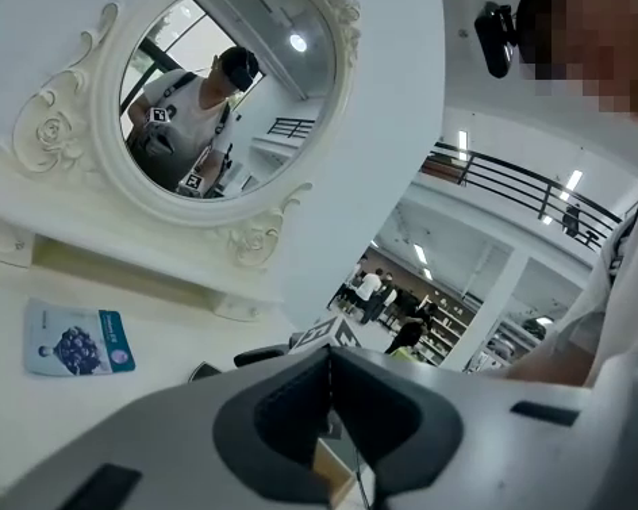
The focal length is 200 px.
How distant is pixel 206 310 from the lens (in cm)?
44.9

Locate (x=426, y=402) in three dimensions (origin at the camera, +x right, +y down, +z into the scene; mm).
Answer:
(35, 49, 54)

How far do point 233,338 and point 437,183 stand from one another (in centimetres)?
303.2

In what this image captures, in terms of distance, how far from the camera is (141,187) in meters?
0.311

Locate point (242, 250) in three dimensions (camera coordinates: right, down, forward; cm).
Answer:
(-21.0, -1.0, 54.5)

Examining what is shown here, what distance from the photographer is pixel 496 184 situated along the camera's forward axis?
2332 millimetres

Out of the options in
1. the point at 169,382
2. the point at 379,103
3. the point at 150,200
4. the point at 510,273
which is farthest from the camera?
the point at 510,273

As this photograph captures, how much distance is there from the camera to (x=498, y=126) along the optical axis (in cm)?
272.9

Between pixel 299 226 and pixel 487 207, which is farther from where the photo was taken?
pixel 487 207

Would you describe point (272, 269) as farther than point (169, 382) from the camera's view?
Yes

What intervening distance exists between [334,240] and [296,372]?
2.443ft

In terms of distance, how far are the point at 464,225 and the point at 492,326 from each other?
1342mm

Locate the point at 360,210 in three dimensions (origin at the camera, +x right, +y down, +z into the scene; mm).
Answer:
(172, -187, 829)

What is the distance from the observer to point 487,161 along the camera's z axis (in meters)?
2.459

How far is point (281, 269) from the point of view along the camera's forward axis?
0.692 meters

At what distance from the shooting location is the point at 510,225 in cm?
195.3

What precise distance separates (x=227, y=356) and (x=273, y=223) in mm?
357

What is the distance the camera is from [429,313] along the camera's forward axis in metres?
3.328

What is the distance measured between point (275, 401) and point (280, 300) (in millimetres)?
517

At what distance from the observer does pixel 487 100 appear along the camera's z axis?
8.266 ft

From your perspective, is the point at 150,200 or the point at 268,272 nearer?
the point at 150,200

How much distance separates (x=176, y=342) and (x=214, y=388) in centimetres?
34.2

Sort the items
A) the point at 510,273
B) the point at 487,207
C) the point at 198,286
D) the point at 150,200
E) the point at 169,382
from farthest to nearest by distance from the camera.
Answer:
1. the point at 487,207
2. the point at 510,273
3. the point at 198,286
4. the point at 150,200
5. the point at 169,382
